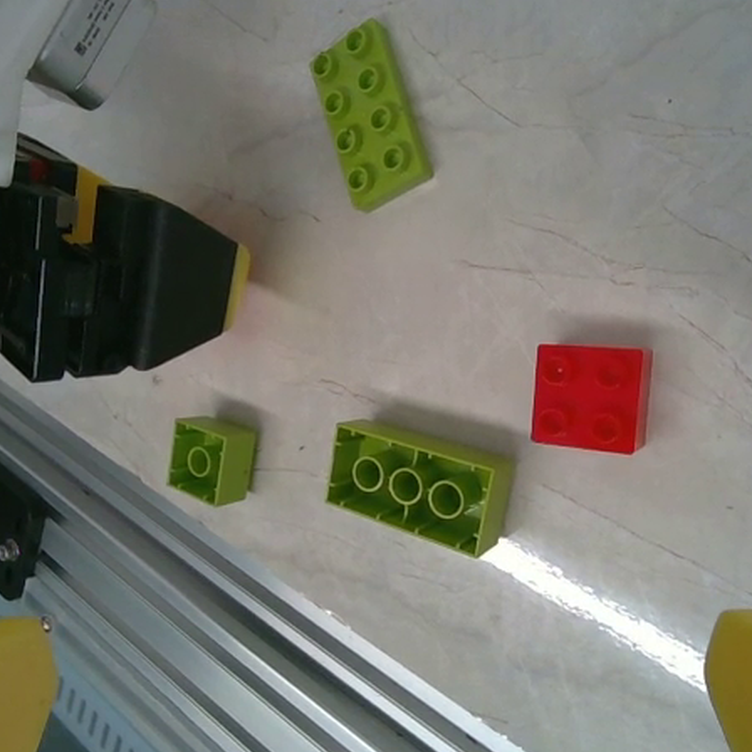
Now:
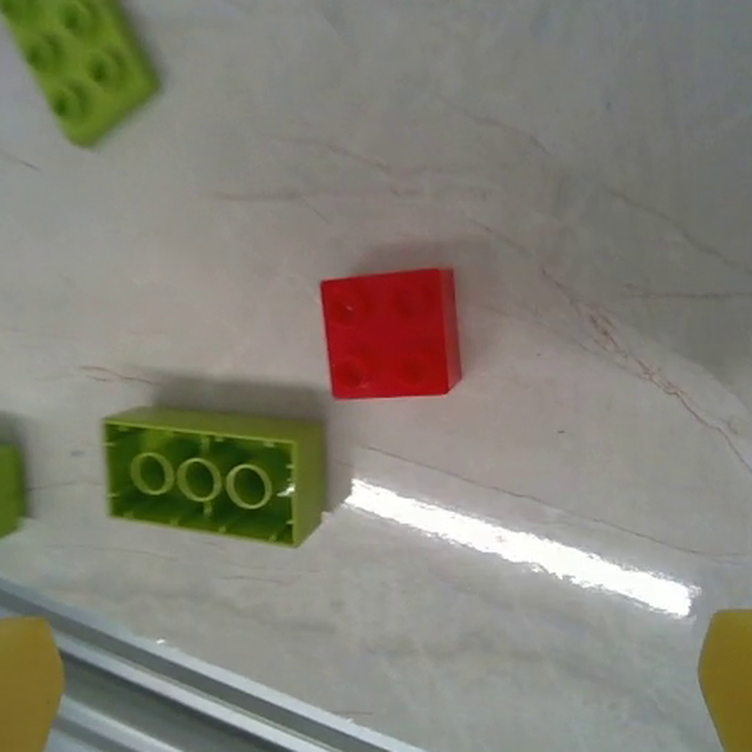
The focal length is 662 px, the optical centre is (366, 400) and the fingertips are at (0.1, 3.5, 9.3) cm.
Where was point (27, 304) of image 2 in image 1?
[290, 324]
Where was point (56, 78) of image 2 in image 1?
[354, 158]
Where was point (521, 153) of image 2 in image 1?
[732, 265]
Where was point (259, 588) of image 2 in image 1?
[429, 589]
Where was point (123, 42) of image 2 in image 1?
[411, 138]
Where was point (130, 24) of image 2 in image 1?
[419, 124]
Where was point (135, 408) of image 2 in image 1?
[359, 420]
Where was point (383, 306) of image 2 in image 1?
[589, 372]
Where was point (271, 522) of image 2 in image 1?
[457, 533]
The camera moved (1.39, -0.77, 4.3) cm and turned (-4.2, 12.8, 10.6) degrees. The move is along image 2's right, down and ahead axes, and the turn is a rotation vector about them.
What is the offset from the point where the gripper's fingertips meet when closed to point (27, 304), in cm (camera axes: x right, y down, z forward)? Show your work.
Same point in image 1: (290, 324)
Lens distortion: small
With the camera's turn undone = (290, 324) rotated by (4.2, -12.8, -10.6) degrees = (114, 299)
Shift in x = 114 − 27 = 87 px
Pixels from centre = 114 − 366 = -252 px
Depth = (focal length × move right − pixels from centre × move ahead) ÷ shift = (662 × 1.39 − (-252) × 4.3) ÷ 87 = (920.18 − (-1083.6)) ÷ 87 = 2003.78 ÷ 87 = 23.0 cm
Right of the camera = (x − centre x) × depth ÷ focal length = (27 − 366) × 23.0 ÷ 662 = -11.8 cm
Down from the camera = (y − centre y) × depth ÷ focal length = (304 − 400) × 23.0 ÷ 662 = -3.3 cm
Offset = (right, down, depth) − fingertips = (-11.8, -3.3, 23.0) − (0.1, 3.5, 9.3) = (-11.9, -6.8, 13.7) cm
Between the fingers? no
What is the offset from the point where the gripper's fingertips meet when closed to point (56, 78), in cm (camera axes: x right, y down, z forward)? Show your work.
Same point in image 1: (354, 158)
Lens distortion: small
With the camera's turn undone = (354, 158) rotated by (4.2, -12.8, -10.6) degrees = (148, 112)
Shift in x = 148 − 56 = 92 px
Pixels from centre = 148 − 366 = -218 px
Depth = (focal length × move right − pixels from centre × move ahead) ÷ shift = (662 × 1.39 − (-218) × 4.3) ÷ 92 = (920.18 − (-937.4)) ÷ 92 = 1857.58 ÷ 92 = 20.2 cm
Right of the camera ≈ -9.6 cm
Down from the camera ≈ -10.0 cm
Offset = (right, down, depth) − fingertips = (-9.6, -10.0, 20.2) − (0.1, 3.5, 9.3) = (-9.7, -13.5, 10.9) cm
Between the fingers? no
